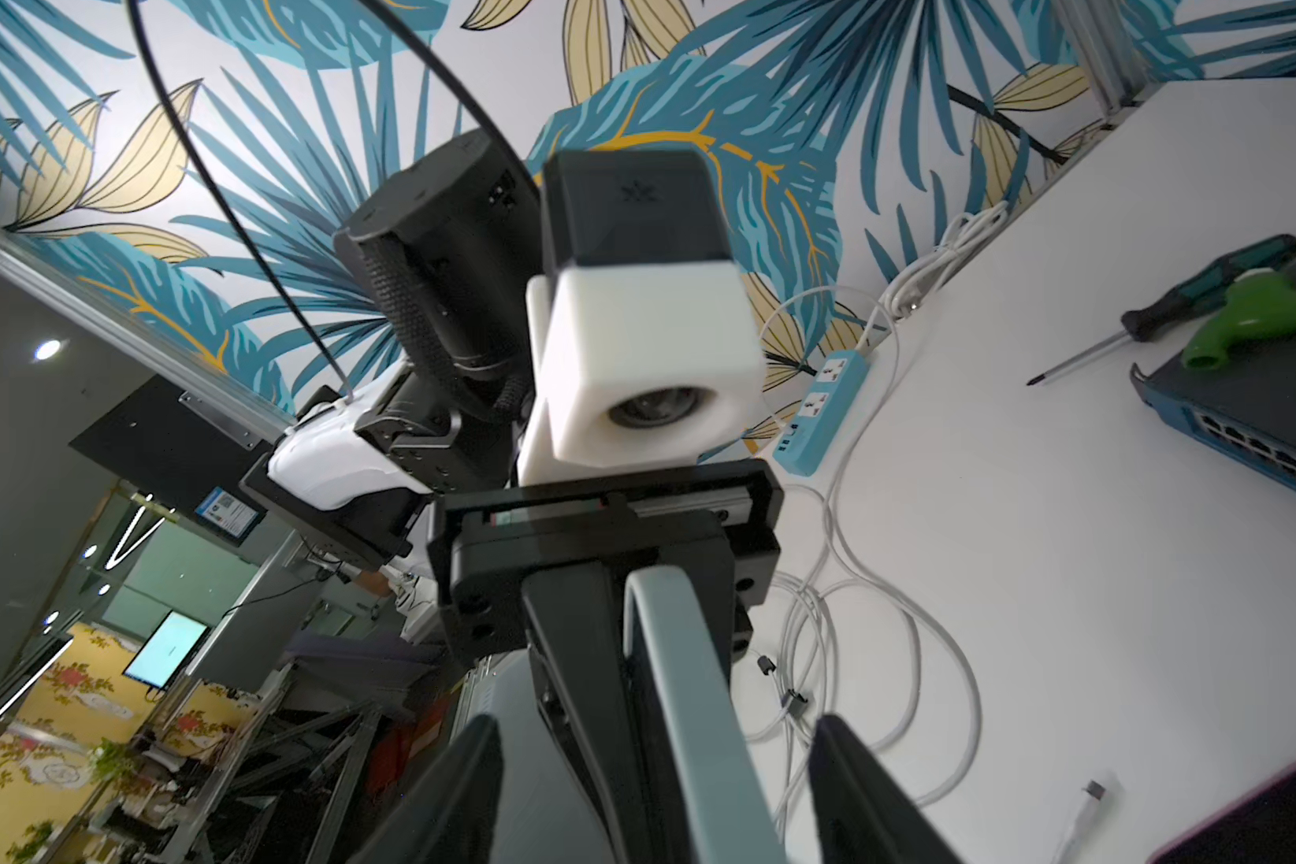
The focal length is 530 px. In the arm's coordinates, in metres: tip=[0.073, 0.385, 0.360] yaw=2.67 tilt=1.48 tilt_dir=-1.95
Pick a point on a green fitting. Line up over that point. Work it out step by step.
Green fitting: at (1271, 310)
Spot straight below the gripper: (656, 742)
Error right in the image ≈ 0.247 m
Error up in the image ≈ 0.255 m
Image right, in the arm's axes = (cos(yaw), sin(yaw)) = (cos(2.67), sin(2.67)) = (-0.891, 0.454)
Image up, in the arm's axes = (-sin(yaw), cos(yaw)) = (-0.454, -0.891)
Move = error right · image right + error up · image up = 0.247 · (-0.891, 0.454) + 0.255 · (-0.454, -0.891) = (-0.336, -0.115) m
Target = tip + move = (0.073, 0.385) + (-0.336, -0.115) = (-0.263, 0.270) m
Distance to move = √((-0.336)² + (-0.115)²) = 0.355 m
Lined up to begin with (within 0.02 m)? 0.355 ≥ 0.02, so no
